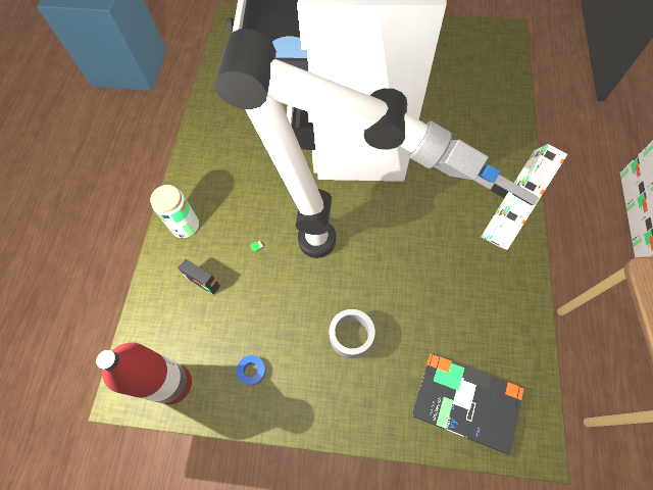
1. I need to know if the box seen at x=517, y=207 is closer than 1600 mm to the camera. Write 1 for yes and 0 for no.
1
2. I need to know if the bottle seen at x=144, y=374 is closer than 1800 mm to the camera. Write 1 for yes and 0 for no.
1
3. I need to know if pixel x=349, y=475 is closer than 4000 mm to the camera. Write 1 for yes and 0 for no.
1
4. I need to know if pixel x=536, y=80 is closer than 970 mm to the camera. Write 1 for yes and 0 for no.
0
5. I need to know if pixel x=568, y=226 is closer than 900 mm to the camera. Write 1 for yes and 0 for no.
0
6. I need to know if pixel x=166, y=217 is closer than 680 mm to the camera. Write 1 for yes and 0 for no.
0
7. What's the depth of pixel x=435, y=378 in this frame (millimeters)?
Estimated at 978 mm.
